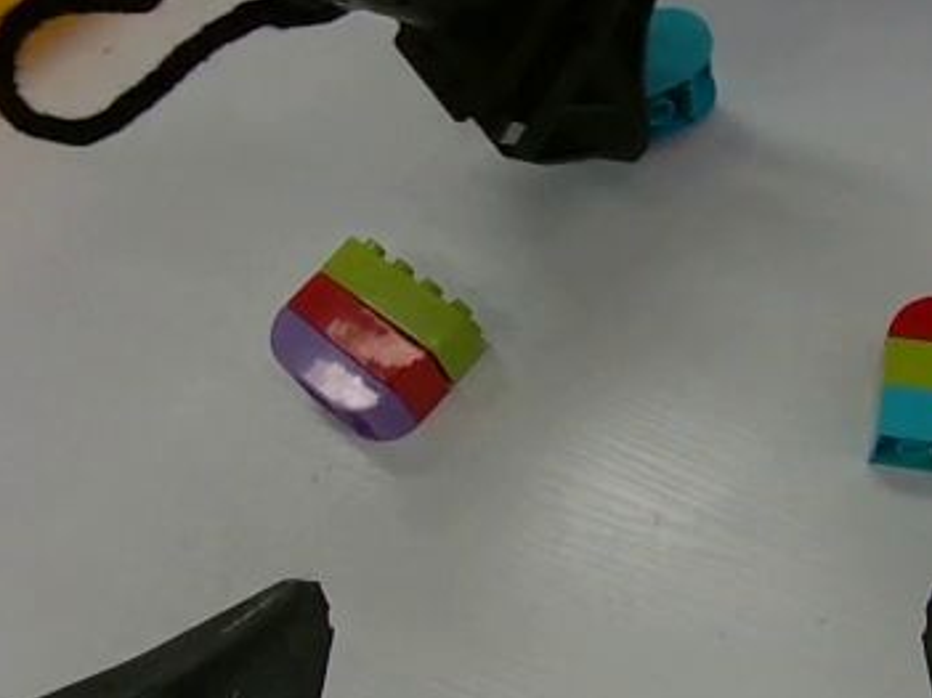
Is the small purple brick at (325, 370) located at a straight-line distance greater than 50 centimetres from the gripper's fingertips?
=> no
Determine whether the gripper lies to the right or left of the lime green brick at (412, 303) in image coordinates.
=> right
